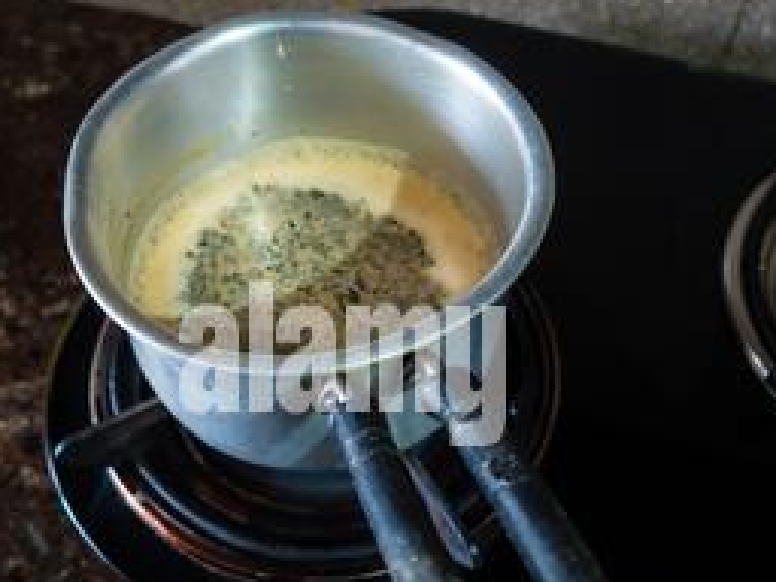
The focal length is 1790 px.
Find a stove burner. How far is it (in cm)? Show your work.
Pixel: (262, 501)
Edges: (56, 471), (541, 453)
Apparent span = sqrt((541 - 56)^2 + (471 - 453)^2) = 485 px
True span ≈ 15.8 cm
Distance from the camera = focal length * true span / apparent span = 1790 * 15.8 / 485 = 58.3 cm
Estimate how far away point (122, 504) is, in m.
0.593
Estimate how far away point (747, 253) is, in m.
0.628
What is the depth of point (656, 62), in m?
0.692
